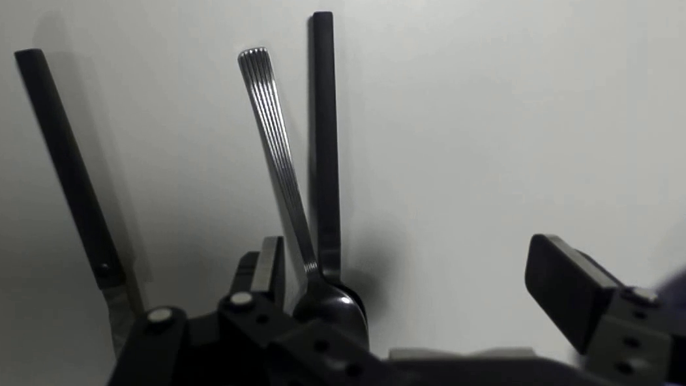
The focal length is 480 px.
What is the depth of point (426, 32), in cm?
22.9
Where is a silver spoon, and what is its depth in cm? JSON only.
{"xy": [280, 154], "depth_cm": 23.5}
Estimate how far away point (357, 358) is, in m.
0.086
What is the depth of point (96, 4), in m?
0.207
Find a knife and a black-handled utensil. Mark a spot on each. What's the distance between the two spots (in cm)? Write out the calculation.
Knife: pixel (74, 180), depth ≈ 21.8 cm
Black-handled utensil: pixel (327, 144), depth ≈ 23.1 cm
Difference in the image plane ≈ 11.7 cm
Depth difference = 23.1 − 21.8 = 1.3 cm
Straight-line distance = √(difference in the image plane² + depth difference²) = √(11.7² + 1.3²) = 11.8 cm
